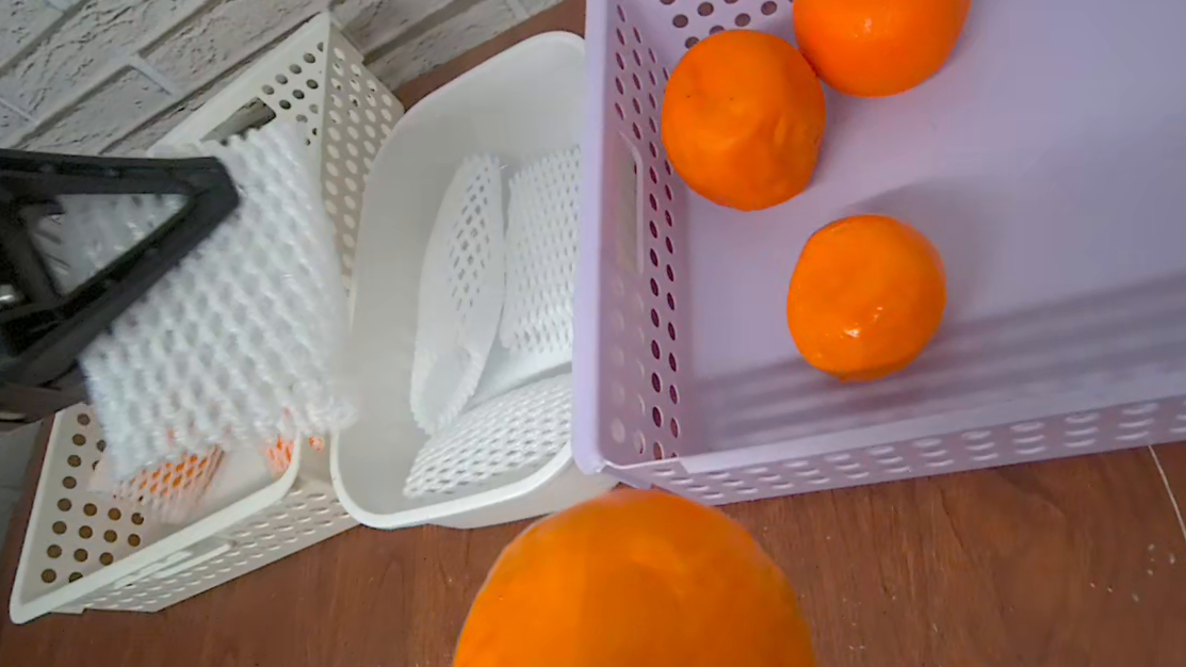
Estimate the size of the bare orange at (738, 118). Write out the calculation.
True size: about 7.1 cm
Edge pixels: (666, 100), (822, 139)
Apparent size = sqrt((822 - 666)^2 + (139 - 100)^2) = 161 px
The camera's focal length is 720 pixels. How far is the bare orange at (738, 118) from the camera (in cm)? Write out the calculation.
Depth = focal length * true size / apparent size = 720 * 7.1 / 161 = 31.8 cm
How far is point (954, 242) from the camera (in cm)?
30.3
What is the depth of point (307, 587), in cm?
42.7
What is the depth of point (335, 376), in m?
0.24
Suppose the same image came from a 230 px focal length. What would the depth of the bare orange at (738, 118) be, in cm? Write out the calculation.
Depth = focal length * true size / apparent size = 230 * 7.1 / 161 = 10.1 cm
